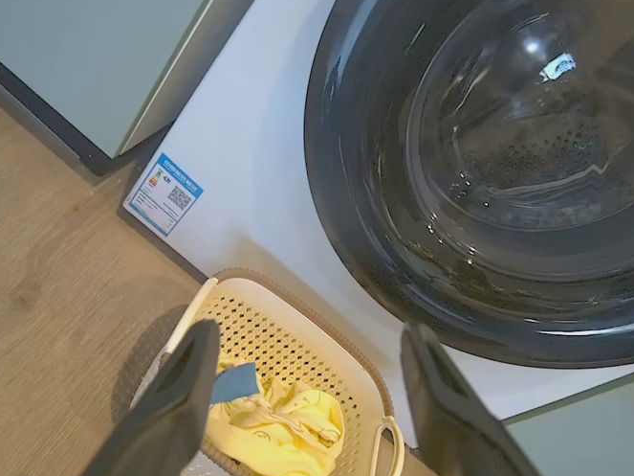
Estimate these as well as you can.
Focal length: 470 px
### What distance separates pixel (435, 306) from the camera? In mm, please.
530 mm

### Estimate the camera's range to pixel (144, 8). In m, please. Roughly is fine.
0.48 m

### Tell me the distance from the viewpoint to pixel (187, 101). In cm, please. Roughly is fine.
58 cm

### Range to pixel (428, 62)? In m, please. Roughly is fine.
0.44 m

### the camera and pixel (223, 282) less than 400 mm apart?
no

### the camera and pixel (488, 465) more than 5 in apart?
no

